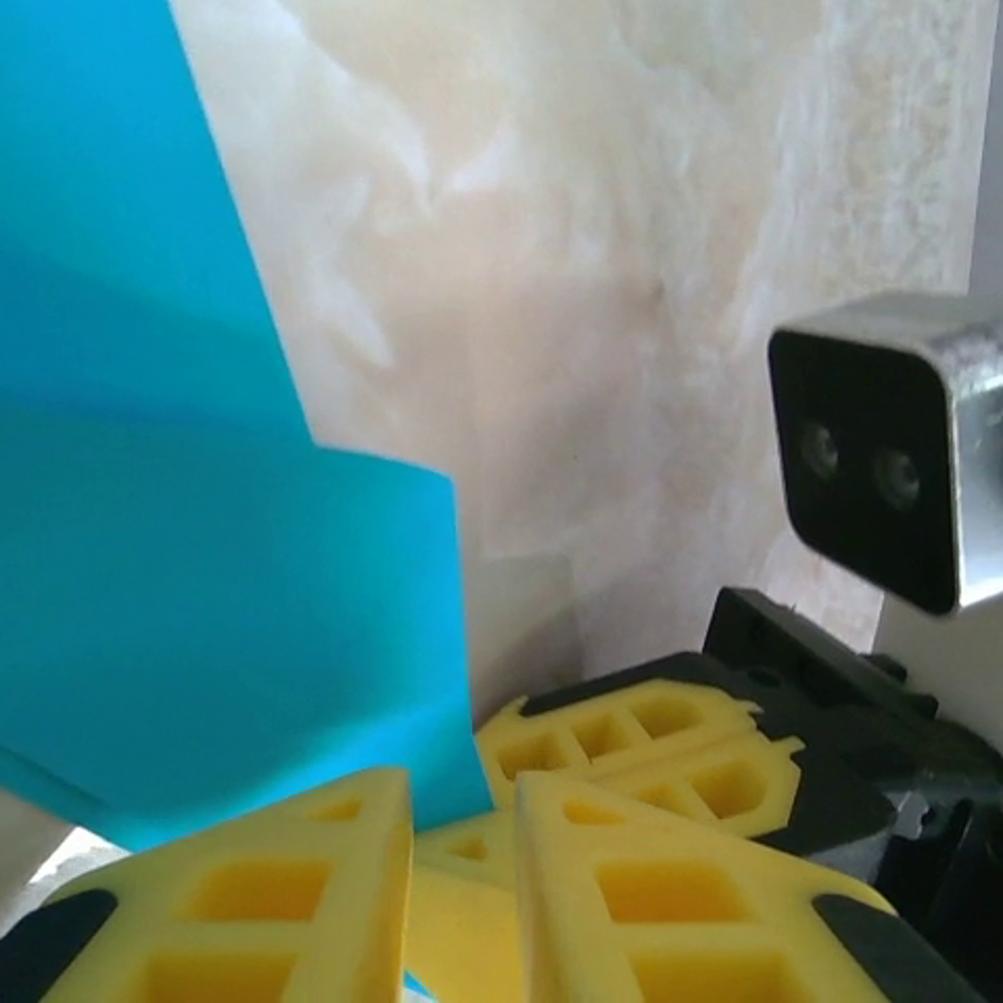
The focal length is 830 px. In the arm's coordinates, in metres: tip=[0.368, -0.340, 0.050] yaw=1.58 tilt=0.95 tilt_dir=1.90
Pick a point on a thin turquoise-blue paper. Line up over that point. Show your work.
Thin turquoise-blue paper: pixel (164, 615)
Where the gripper would land: (286, 733)
Error right in the image ~ -0.017 m
Error up in the image ~ 0.021 m
Image right, in the arm's axes = (cos(yaw), sin(yaw)) = (cos(1.58), sin(1.58)) = (-0.009, 1.000)
Image up, in the arm's axes = (-sin(yaw), cos(yaw)) = (-1.000, -0.009)
Move = error right * image right + error up * image up = -0.017 * (-0.009, 1.000) + 0.021 * (-1.000, -0.009) = (-0.021, -0.017) m
Target = tip + move = (0.368, -0.340) + (-0.021, -0.017) = (0.347, -0.357) m
Distance to move = sqrt((-0.021)**2 + (-0.017)**2) = 0.027 m
Lined up to begin with (within 0.02 m)? 0.027 >= 0.02, so no
